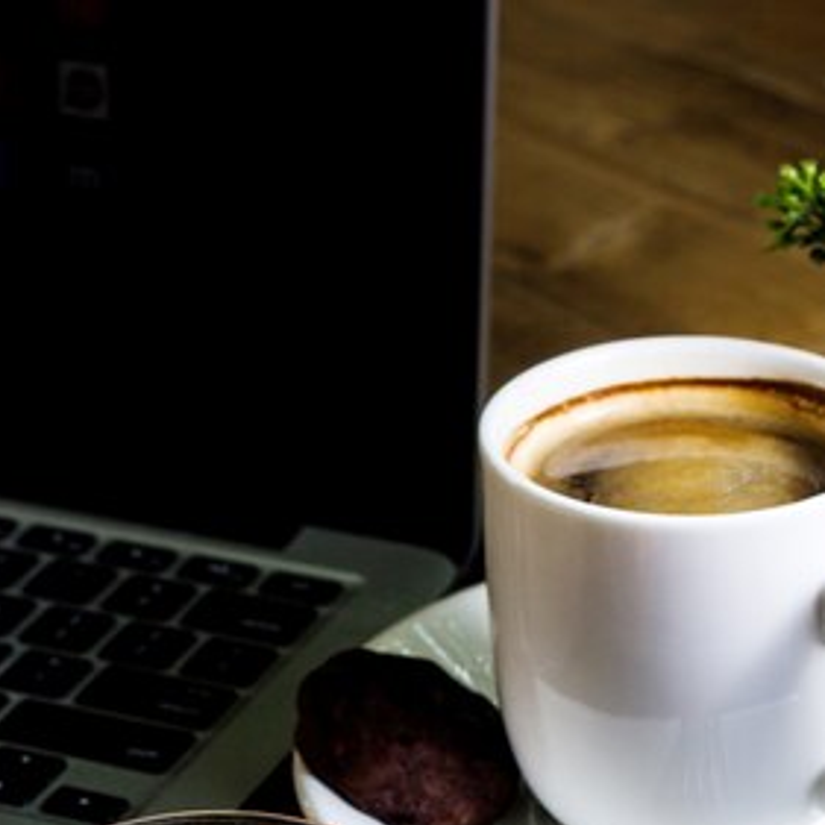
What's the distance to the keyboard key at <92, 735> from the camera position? I'd estimate 31.4 inches.
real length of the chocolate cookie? 2.0 inches or so.
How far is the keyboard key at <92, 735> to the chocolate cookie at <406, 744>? roughly 3.9 inches
